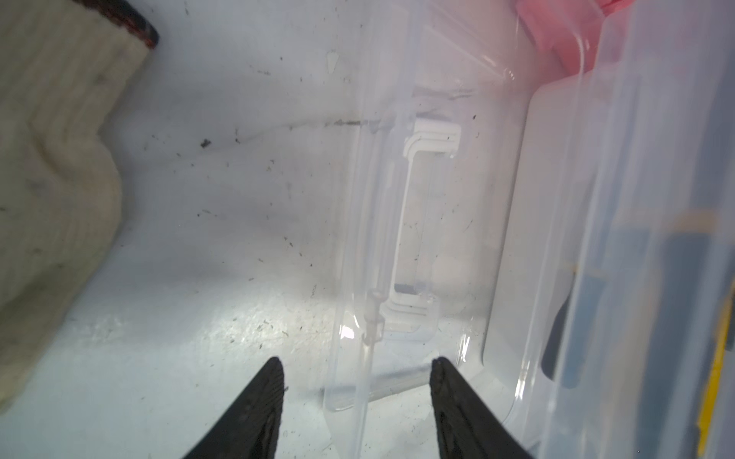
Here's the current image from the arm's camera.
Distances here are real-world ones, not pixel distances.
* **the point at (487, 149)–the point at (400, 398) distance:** 196 millimeters
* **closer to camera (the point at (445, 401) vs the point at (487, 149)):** The point at (445, 401)
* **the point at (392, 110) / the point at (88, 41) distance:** 131 millimeters
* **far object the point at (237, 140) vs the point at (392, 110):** The point at (392, 110)
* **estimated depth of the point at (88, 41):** 85 millimeters
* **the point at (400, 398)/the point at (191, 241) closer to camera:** The point at (191, 241)
